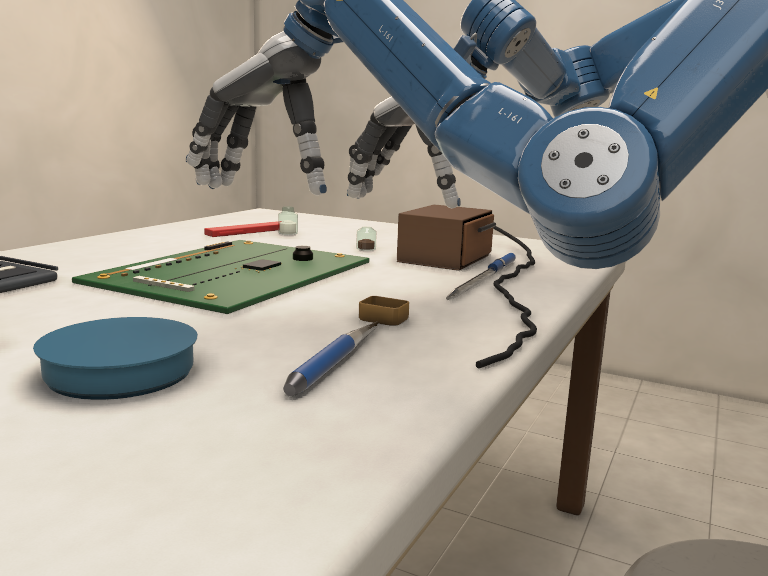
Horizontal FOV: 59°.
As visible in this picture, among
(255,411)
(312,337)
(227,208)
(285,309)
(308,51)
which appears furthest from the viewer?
(227,208)

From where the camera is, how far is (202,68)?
3146mm

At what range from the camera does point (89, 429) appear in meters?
0.676

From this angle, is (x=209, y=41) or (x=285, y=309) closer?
(x=285, y=309)

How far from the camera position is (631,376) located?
2928mm

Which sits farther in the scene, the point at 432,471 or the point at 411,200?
the point at 411,200

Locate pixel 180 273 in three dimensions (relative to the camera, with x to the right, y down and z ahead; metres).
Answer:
(-0.386, -0.028, 1.279)

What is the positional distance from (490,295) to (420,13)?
2.167 m

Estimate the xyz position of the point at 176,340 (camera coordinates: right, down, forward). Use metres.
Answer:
(-0.251, 0.064, 0.816)

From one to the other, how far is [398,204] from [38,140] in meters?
1.562

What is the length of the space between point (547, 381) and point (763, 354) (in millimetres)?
843

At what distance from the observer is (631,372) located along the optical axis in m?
2.924

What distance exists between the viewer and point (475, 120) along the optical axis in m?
0.625

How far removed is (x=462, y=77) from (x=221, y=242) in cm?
101.2

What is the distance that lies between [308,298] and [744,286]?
2139mm

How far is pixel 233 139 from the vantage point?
967mm

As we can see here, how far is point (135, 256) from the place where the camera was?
4.812 ft

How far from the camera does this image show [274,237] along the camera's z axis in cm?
174.8

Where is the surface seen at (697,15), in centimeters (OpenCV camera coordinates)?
(26.6, -23.1, 57.2)

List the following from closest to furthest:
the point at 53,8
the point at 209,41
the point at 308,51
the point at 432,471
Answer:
the point at 432,471 → the point at 308,51 → the point at 53,8 → the point at 209,41

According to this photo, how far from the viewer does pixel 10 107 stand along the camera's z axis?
7.690 ft

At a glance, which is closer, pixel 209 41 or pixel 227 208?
pixel 209 41

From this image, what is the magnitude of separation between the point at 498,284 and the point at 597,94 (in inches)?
15.95
